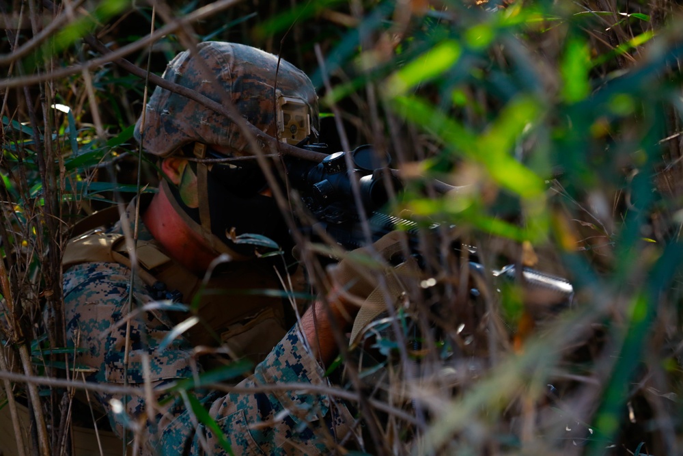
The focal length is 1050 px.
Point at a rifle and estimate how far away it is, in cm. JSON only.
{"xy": [368, 206], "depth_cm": 134.2}
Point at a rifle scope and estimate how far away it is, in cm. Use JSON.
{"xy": [338, 183], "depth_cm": 142.6}
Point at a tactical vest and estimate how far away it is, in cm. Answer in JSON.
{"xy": [214, 301], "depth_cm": 178.5}
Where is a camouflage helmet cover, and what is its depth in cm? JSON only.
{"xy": [231, 83], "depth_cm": 169.2}
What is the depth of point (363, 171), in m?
1.359
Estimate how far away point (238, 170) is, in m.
1.644
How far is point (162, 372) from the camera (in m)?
1.548
